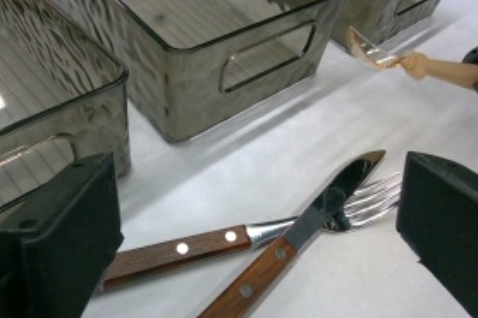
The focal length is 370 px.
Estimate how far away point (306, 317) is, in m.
0.187
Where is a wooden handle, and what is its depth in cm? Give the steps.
Pixel: (226, 317)
Edge pixels: (223, 293), (245, 315)
Size in pixels = sqrt((245 - 223)^2 + (315 - 293)^2) = 31 px
True size: about 1.4 cm
Distance = focal length * true size / size in pixels = 370 * 1.4 / 31 = 16.7 cm
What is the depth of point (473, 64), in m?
0.247
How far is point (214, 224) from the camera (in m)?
0.213
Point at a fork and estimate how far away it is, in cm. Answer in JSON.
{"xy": [140, 262], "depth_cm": 18.5}
